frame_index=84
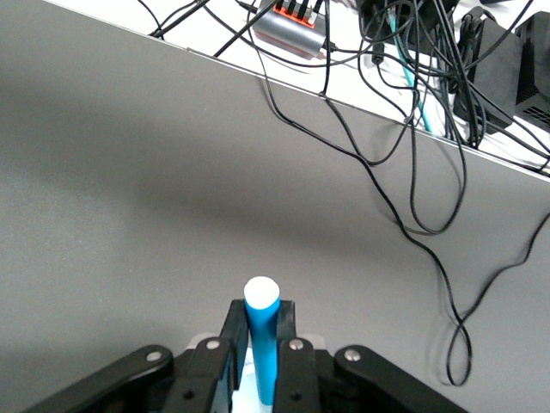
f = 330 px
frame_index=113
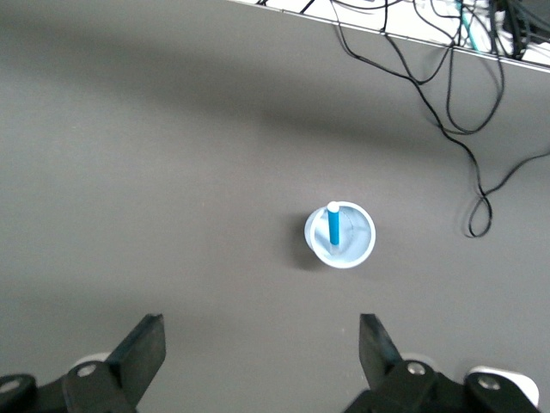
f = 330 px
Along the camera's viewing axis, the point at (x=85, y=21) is 53 cm out.
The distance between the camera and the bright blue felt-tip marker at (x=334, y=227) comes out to 46 cm.
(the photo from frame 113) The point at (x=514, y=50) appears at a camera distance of 58 cm.
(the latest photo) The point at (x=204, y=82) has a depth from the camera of 54 cm.
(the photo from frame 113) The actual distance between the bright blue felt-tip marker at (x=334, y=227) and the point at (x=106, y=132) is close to 39 cm.
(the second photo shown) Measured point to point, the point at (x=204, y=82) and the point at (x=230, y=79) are 4 cm apart.
